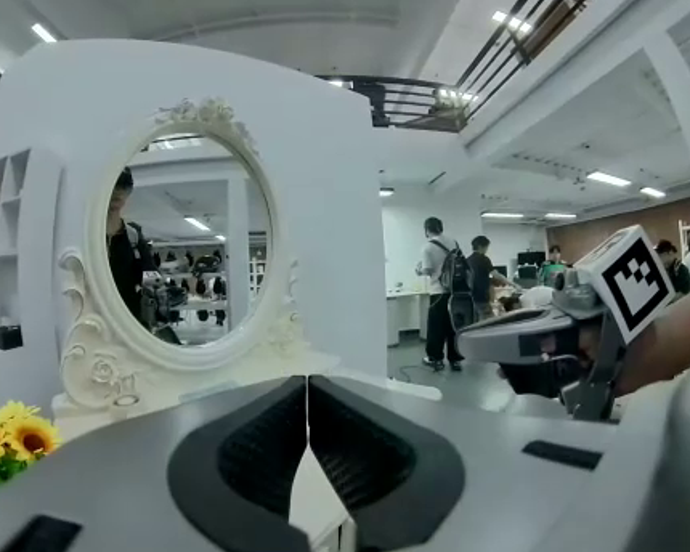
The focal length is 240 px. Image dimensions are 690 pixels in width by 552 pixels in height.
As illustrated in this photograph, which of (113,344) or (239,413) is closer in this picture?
(239,413)

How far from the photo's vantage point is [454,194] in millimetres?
4143

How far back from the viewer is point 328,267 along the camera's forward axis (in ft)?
3.090

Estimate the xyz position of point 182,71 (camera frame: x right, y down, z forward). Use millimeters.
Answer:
(-863, -1144, 888)

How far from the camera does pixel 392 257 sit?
12.799 feet

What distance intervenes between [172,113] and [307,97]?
80.0 cm

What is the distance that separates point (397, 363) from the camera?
9.329ft

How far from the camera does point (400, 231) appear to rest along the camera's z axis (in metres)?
3.948

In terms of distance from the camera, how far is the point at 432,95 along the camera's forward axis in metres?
2.910

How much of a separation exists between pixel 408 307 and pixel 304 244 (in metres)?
2.989

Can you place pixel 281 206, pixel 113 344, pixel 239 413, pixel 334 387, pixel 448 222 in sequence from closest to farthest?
1. pixel 239 413
2. pixel 334 387
3. pixel 113 344
4. pixel 281 206
5. pixel 448 222

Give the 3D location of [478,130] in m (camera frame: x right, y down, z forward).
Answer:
(1.652, -1.683, 2.497)

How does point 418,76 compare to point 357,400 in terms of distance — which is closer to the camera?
point 357,400

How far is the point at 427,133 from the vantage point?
108.62 inches

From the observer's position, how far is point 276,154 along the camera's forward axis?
36.19 inches

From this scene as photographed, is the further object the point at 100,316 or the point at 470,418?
the point at 100,316

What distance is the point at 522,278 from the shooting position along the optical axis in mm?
4810

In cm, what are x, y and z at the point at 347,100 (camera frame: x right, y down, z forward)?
(3.8, -88.9, 106.5)

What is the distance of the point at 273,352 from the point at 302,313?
19.9 cm

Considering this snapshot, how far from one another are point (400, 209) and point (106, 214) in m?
4.030

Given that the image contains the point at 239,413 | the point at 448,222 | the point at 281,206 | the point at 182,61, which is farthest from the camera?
the point at 448,222

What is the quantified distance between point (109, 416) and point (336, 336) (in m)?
0.768

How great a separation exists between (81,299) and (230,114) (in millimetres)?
572
